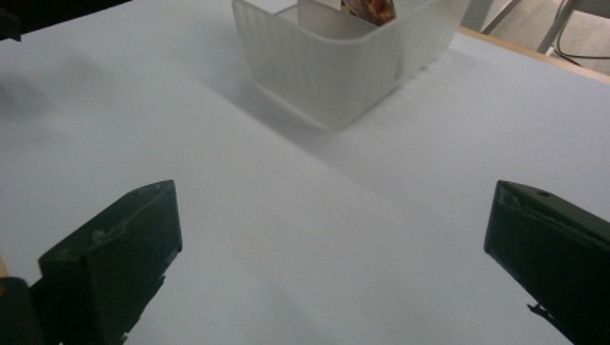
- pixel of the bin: x=346, y=65
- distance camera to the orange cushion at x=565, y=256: no orange cushion visible
